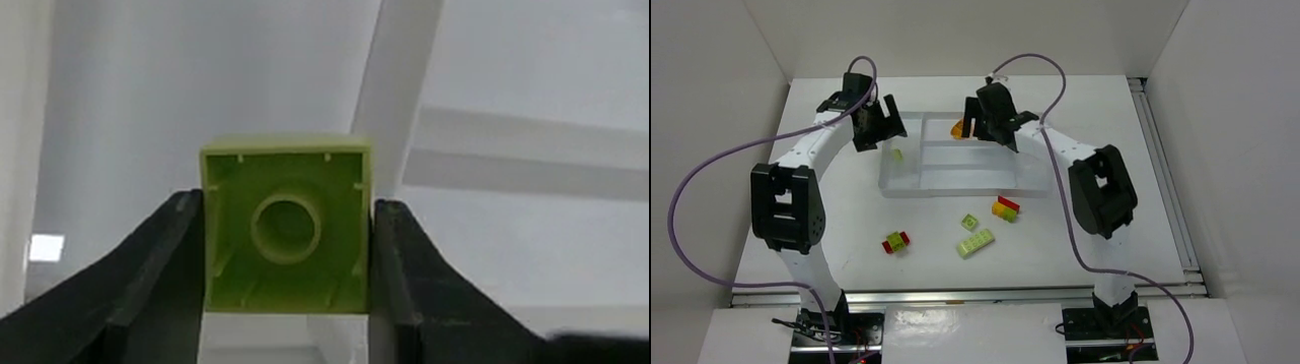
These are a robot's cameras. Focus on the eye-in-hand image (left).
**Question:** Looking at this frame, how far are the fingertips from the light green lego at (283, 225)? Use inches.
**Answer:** 0.1

